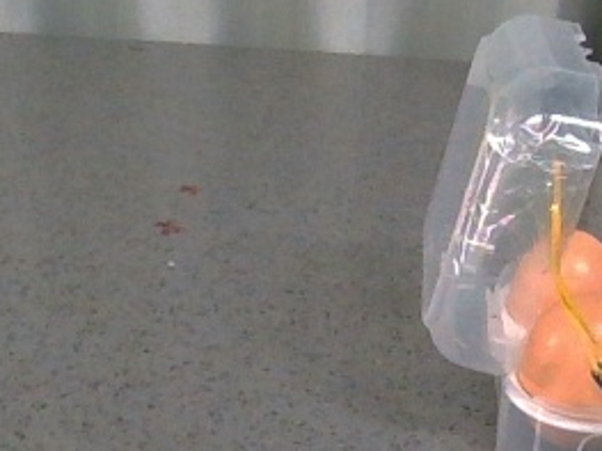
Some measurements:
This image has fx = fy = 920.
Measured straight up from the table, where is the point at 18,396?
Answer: 0.000 m
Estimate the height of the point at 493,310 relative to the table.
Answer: 0.057 m
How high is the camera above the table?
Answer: 0.205 m
